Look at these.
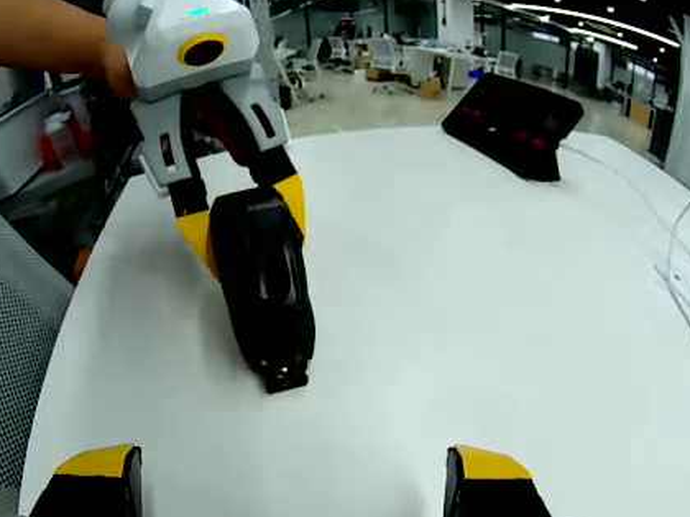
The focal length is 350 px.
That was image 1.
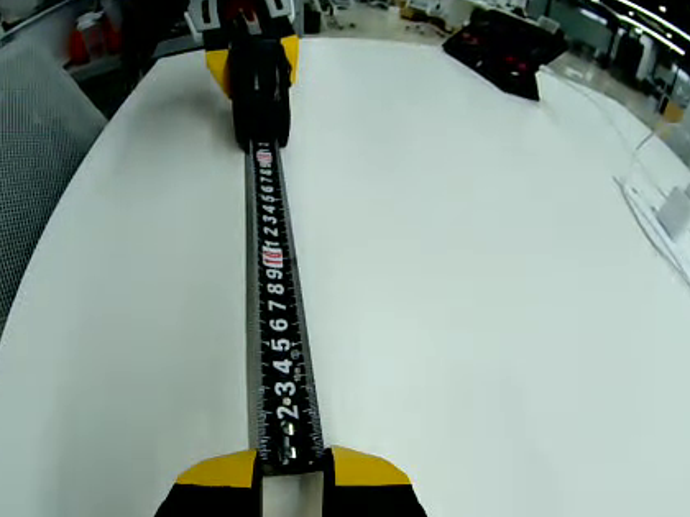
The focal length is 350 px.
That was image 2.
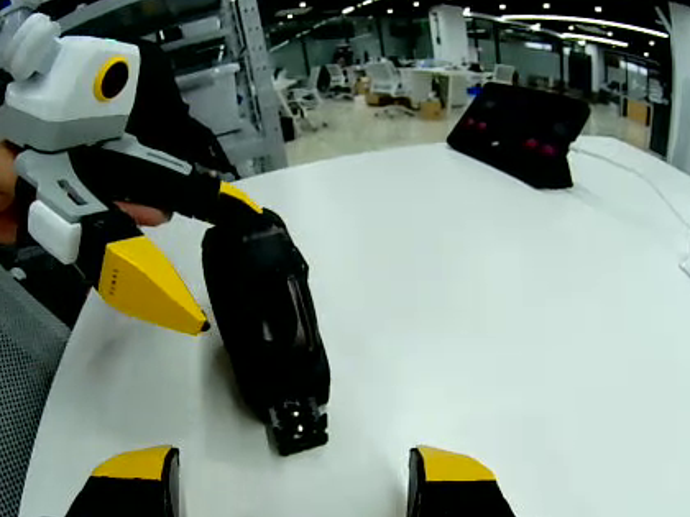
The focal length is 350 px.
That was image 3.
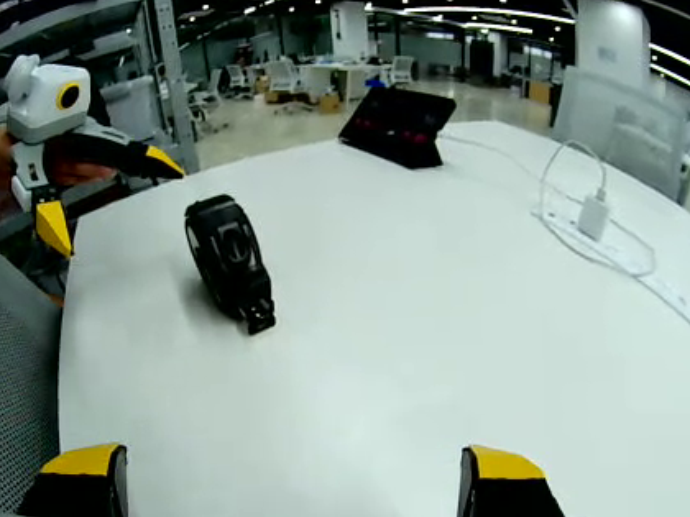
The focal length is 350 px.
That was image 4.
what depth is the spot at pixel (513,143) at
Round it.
72 cm
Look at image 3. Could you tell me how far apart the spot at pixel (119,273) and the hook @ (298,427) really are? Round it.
10 cm
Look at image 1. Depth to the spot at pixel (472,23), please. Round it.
402 cm
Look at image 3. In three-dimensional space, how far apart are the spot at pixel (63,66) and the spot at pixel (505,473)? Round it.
28 cm
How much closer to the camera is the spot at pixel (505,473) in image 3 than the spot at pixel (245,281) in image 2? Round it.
5 cm
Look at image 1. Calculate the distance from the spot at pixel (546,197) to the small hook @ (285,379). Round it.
37 cm
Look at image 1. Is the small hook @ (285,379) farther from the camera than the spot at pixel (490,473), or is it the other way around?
The small hook @ (285,379)
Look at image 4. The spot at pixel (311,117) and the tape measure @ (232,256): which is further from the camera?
The spot at pixel (311,117)
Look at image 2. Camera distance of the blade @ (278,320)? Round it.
15 cm
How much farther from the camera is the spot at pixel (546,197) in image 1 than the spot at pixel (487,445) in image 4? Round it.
19 cm
